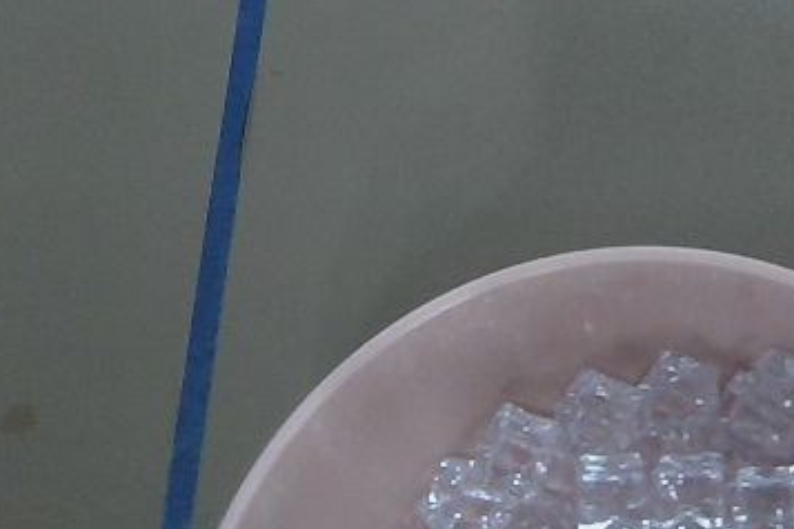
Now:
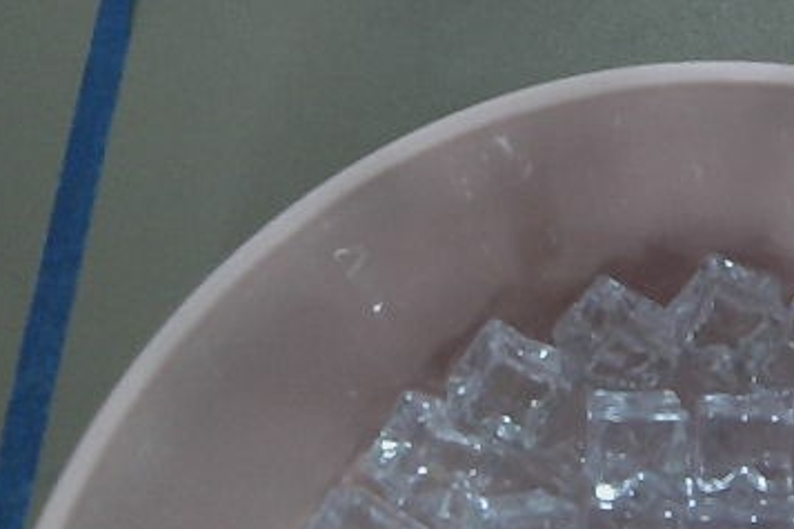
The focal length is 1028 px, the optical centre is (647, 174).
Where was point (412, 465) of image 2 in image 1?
[452, 512]
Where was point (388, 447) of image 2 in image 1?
[433, 500]
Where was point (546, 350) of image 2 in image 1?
[546, 423]
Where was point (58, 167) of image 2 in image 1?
[194, 283]
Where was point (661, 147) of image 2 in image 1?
[604, 295]
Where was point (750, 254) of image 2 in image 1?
[693, 349]
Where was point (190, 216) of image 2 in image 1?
[290, 318]
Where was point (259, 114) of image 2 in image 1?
[336, 237]
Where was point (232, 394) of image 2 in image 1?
[318, 478]
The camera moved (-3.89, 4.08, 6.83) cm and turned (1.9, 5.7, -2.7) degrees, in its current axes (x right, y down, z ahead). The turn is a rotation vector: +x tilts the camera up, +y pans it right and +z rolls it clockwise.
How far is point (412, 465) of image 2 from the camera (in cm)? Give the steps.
Same point in image 1: (452, 512)
Lens distortion: small
Without the rotation = (452, 512) rotated by (-1.9, -5.7, 2.7) degrees = (323, 547)
Parallax in x = 323 − 412 = -89 px
Pixels from centre = 323 − 647 = -324 px
Depth = (focal length × move right − pixels from centre × move ahead) ÷ parallax = (1028 × (-3.89) − (-324) × 6.83) ÷ (-89) = (-3998.92 − (-2212.92)) ÷ (-89) = -1786 ÷ (-89) = 20.1 cm
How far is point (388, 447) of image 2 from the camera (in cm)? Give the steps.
Same point in image 1: (433, 500)
Lens distortion: small
Without the rotation = (433, 500) rotated by (-1.9, -5.7, 2.7) degrees = (304, 534)
Parallax in y = 534 − 447 = 87 px
Pixels from centre = 534 − 174 = 360 px
Depth = (focal length × move down − pixels from centre × move ahead) ÷ parallax = (1028 × 4.08 − 360 × 6.83) ÷ 87 = (4194.24 − 2458.8) ÷ 87 = 1735.44 ÷ 87 = 19.9 cm
